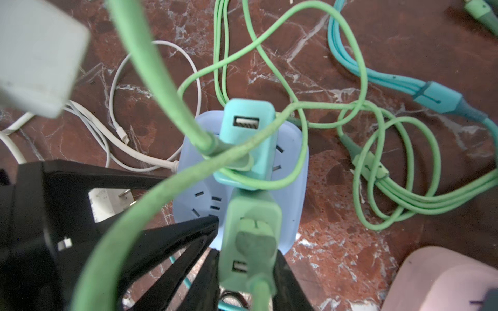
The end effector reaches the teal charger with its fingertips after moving 4 millimeters right, 66 millimeters up and 21 millimeters forward.
